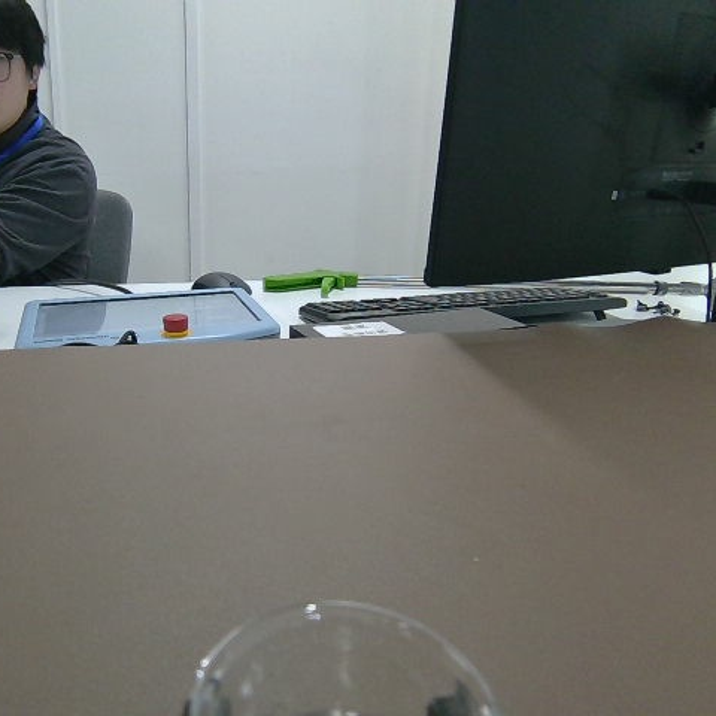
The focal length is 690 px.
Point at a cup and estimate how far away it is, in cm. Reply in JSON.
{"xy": [322, 657], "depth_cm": 20.3}
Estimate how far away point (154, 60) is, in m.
2.185
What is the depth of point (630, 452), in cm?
34.1
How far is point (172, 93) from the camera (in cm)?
222.3
